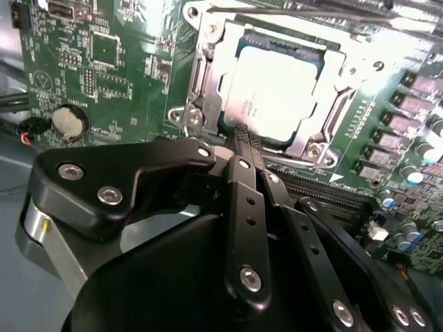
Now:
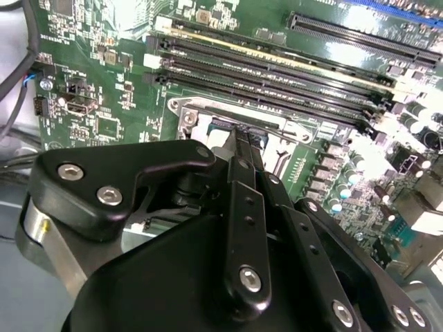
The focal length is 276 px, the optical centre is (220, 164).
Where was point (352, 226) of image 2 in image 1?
[431, 210]
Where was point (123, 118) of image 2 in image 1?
[124, 34]
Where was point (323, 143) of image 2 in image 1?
[405, 76]
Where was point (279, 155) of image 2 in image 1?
[338, 93]
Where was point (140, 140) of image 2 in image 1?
[146, 68]
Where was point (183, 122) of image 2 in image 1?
[203, 37]
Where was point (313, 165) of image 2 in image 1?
[385, 112]
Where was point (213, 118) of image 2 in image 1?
[246, 30]
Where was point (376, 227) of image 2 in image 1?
out of view
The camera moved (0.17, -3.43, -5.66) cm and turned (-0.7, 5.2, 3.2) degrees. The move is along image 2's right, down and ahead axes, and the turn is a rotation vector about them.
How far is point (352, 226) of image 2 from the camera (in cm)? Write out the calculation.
Match in image 1: (431, 210)
Lens distortion: small
Corrected for the turn = (431, 210) rotated by (0.7, -5.2, -3.2) degrees = (395, 193)
Disparity in x = 395 - 352 = 43 px
Pixels from centre = 395 - 220 = 175 px
Depth = (focal length × move right - pixels from centre × move ahead) / disparity = (276 × 0.17 - 175 × (-5.66)) / 43 = (46.92 - (-990.5)) / 43 = 1037.42 / 43 = 24.1 cm
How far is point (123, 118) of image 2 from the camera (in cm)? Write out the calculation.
Match in image 1: (124, 34)
Lens distortion: small
Corrected for the turn = (124, 34) rotated by (0.7, -5.2, -3.2) degrees = (87, 31)
Disparity in y = 31 - 118 = -87 px
Pixels from centre = 31 - 164 = -133 px
Depth = (focal length × move down - pixels from centre × move ahead) / disparity = (276 × (-3.43) - (-133) × (-5.66)) / (-87) = (-946.68 - 752.78) / (-87) = -1699.46 / (-87) = 19.5 cm
